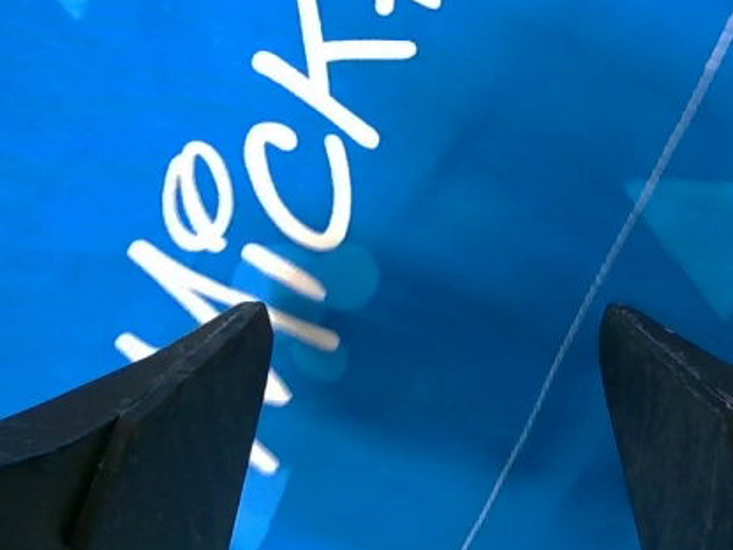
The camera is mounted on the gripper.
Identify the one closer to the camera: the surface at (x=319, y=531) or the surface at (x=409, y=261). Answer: surface at (x=409, y=261)
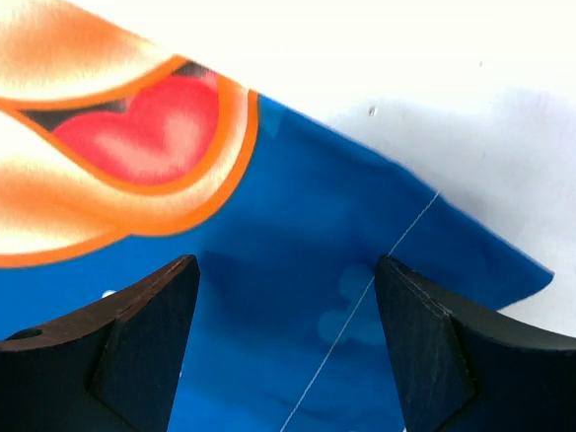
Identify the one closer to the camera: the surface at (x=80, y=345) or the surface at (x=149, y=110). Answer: surface at (x=80, y=345)
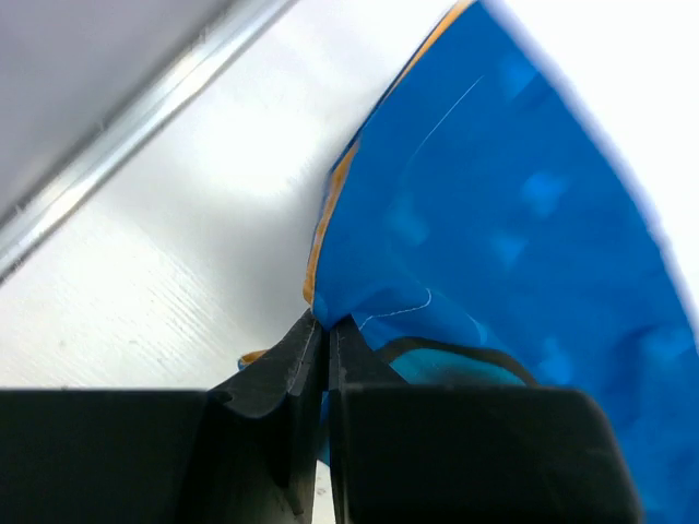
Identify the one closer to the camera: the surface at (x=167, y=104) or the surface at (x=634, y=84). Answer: surface at (x=167, y=104)
